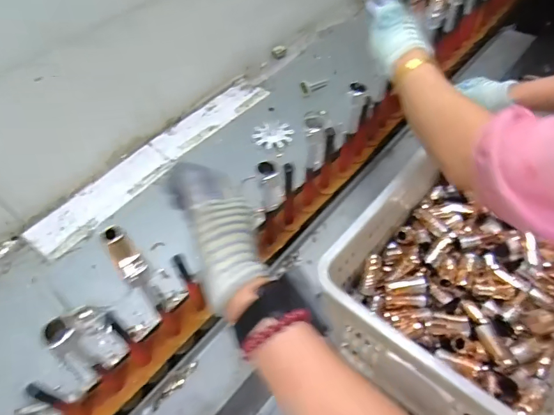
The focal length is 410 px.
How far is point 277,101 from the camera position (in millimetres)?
950

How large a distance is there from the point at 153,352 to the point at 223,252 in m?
0.302

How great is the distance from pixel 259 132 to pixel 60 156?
15.23 inches

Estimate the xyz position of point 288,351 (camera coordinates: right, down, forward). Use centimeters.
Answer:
(0.9, 11.4, 32.5)

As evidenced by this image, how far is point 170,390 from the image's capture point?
56.8 centimetres

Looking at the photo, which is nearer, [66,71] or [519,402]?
[519,402]

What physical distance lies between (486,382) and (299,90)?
0.700m

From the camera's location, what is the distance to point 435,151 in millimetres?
492

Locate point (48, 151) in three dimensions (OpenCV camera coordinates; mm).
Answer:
(-415, -102, 743)

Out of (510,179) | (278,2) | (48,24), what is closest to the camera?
(510,179)

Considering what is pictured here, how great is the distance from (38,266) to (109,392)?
0.935 ft

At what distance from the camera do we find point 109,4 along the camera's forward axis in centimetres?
77.4

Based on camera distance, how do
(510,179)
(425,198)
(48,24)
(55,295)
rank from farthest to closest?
(425,198)
(48,24)
(55,295)
(510,179)

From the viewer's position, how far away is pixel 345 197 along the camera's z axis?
0.778 m

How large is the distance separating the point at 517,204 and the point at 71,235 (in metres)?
0.701

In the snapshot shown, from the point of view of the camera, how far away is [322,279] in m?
0.543

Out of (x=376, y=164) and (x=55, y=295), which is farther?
(x=376, y=164)

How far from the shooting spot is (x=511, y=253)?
72.1 centimetres

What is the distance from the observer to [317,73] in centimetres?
100.5

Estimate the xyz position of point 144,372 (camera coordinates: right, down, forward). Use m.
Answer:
(-0.185, 0.231, 0.571)

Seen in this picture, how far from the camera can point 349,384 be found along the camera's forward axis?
11.94 inches

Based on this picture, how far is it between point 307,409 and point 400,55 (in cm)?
50.6

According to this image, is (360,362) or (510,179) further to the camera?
(360,362)
